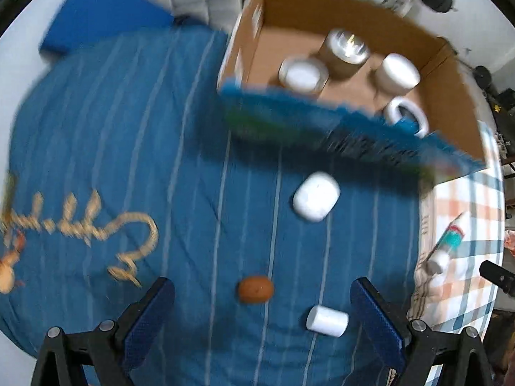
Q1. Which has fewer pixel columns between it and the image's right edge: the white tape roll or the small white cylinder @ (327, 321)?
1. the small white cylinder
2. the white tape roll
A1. 2. the white tape roll

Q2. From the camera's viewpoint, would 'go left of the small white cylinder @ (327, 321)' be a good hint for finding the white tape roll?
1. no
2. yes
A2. 1. no

